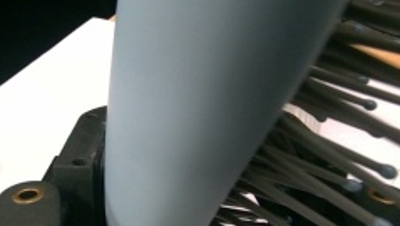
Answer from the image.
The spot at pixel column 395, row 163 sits 314 mm from the camera.
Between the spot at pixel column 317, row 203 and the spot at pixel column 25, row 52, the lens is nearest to the spot at pixel column 317, row 203.
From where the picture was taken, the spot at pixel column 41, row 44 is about 1225 mm away.
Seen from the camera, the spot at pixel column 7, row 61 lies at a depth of 1121 mm.
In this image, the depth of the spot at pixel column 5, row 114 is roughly 468 mm.
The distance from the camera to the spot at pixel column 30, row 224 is 61 mm.
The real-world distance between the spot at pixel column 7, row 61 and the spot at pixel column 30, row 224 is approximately 1231 mm.
